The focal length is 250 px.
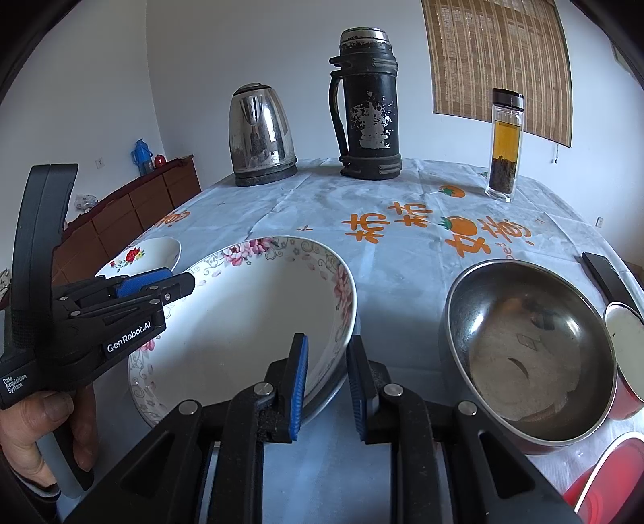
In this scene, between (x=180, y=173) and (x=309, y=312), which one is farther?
(x=180, y=173)

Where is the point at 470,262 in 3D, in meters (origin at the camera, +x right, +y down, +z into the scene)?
(0.158, -0.017, 0.235)

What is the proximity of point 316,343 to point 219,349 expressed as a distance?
7.8cm

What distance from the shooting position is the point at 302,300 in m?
0.184

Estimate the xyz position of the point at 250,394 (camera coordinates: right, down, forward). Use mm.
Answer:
(-24, 39, 73)

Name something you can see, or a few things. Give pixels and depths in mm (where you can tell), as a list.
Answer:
- red container [604, 480]
- steel bowl [527, 351]: 114 mm
- white-lined cup [628, 347]

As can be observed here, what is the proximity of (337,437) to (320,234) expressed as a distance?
23.3 centimetres

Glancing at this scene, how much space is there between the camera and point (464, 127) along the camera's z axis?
1.270m

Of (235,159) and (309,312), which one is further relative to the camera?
(235,159)

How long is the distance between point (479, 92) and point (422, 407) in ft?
6.307

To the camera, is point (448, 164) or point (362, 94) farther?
point (448, 164)

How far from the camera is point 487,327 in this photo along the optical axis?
0.447 feet

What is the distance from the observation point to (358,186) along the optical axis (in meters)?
0.429

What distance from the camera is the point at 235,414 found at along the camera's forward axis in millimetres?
62

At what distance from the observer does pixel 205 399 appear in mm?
141

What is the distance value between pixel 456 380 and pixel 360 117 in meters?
0.467

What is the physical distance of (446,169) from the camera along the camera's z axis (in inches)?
20.37

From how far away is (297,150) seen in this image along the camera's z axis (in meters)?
1.729
